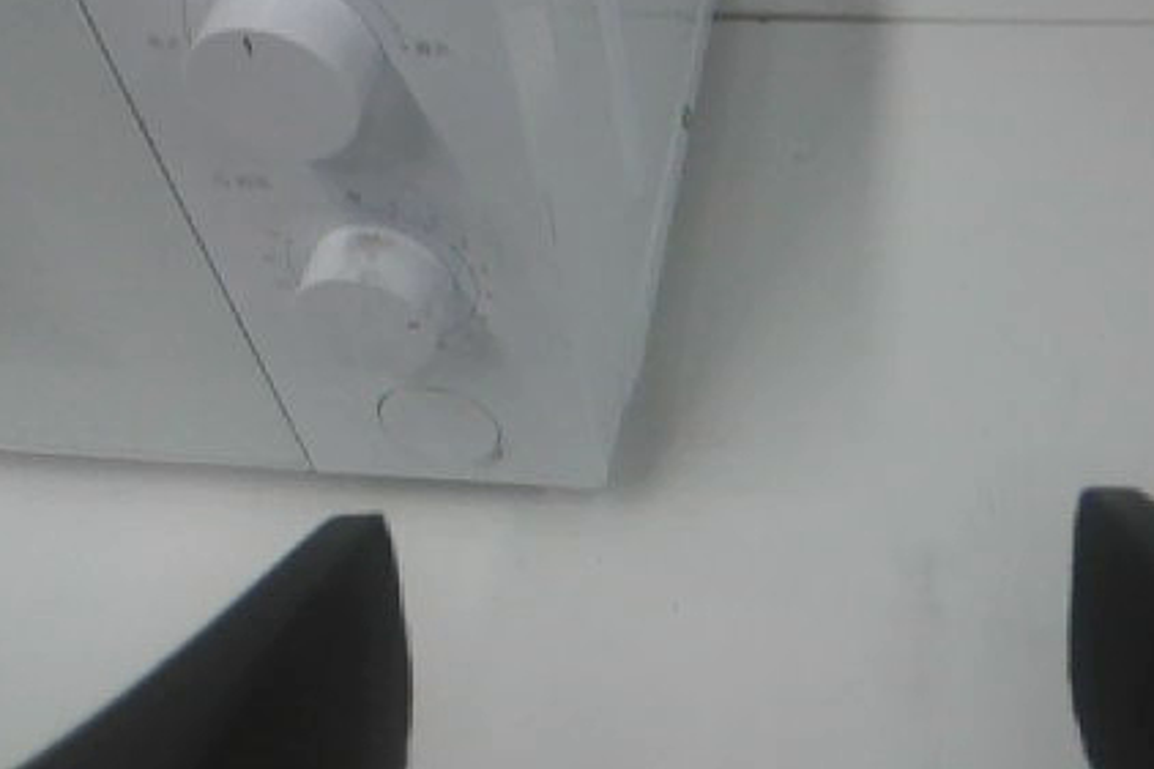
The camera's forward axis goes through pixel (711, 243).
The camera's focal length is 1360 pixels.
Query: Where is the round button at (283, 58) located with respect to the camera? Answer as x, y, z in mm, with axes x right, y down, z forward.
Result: (-87, -37, 280)
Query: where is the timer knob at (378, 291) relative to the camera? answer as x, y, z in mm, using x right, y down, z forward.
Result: (-80, 12, 328)
